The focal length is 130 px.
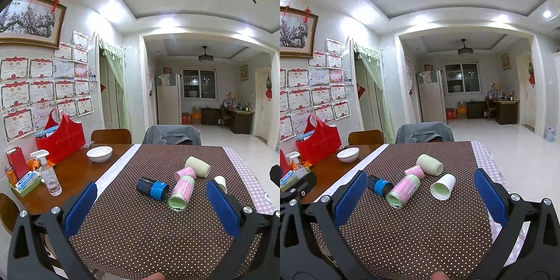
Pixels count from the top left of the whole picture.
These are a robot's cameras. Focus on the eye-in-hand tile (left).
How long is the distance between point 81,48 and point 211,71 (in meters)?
4.694

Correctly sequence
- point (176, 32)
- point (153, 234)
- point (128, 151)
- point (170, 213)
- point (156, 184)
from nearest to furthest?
point (153, 234), point (170, 213), point (156, 184), point (128, 151), point (176, 32)

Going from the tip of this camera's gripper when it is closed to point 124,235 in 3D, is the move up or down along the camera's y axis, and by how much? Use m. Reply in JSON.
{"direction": "down", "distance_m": 0.224}

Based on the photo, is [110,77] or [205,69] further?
[205,69]

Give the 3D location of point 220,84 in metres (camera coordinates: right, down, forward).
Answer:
(3.022, -2.157, 4.056)

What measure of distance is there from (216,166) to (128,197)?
45.5 cm

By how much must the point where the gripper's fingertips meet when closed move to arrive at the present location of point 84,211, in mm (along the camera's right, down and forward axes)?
(-53, 14, -44)

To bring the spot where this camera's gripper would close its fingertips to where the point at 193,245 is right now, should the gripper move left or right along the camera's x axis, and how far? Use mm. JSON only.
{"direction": "right", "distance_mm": 121}

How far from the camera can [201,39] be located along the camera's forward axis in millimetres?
2461

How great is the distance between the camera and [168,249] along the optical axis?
0.792 ft

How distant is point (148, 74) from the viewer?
2703mm

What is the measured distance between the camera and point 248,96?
3.020 m

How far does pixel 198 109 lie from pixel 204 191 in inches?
185.80

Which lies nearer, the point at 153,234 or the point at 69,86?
the point at 153,234

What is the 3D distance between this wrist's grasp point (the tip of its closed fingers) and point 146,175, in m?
0.477

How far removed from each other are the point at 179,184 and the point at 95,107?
145.0 cm

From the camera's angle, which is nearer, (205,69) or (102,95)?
(102,95)

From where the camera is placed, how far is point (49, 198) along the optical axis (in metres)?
0.439

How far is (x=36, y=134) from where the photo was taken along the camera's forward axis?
30.08 inches

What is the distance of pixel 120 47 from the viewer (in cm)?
202.9

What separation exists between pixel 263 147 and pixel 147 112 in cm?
289.5

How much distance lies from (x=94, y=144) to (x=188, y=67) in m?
4.740

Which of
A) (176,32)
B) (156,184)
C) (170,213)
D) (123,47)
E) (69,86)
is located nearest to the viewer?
(170,213)

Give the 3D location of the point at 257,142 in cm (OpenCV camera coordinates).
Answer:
(296.7, 4.6, 238.2)

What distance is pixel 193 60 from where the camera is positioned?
407.3 centimetres

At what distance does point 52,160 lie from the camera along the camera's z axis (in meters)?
0.747

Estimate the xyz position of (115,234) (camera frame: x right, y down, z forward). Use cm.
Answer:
(-7.4, 26.3, 30.0)
